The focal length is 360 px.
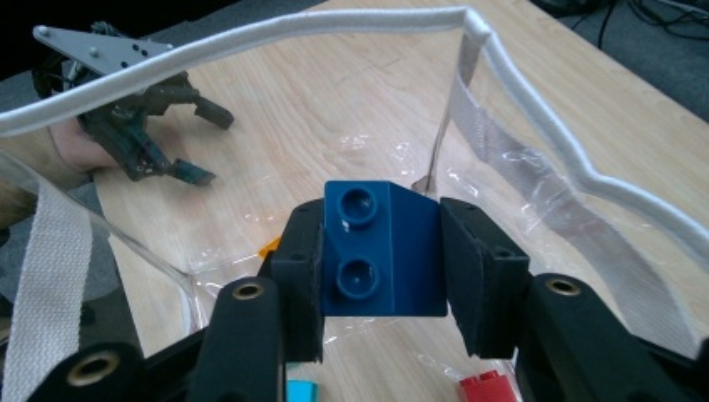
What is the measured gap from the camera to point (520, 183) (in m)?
0.189

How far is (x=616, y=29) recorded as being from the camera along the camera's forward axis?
55.86 inches

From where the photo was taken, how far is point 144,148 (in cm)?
32.9

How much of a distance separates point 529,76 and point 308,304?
18.08 inches

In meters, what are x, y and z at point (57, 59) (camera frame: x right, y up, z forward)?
(-0.252, 0.121, 0.308)

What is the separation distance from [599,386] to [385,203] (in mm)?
51

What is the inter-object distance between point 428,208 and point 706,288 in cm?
35.9

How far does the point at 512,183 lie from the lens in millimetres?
194

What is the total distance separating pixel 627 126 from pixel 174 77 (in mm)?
485

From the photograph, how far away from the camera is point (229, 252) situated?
1.108 feet

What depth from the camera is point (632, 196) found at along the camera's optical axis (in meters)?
0.125

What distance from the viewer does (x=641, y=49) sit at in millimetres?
1359

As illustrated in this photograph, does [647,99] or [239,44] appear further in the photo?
[647,99]

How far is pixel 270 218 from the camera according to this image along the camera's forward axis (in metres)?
0.354

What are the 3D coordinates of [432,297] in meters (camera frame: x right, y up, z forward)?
(0.019, -0.024, 0.090)

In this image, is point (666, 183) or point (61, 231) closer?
point (61, 231)

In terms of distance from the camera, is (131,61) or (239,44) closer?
(239,44)
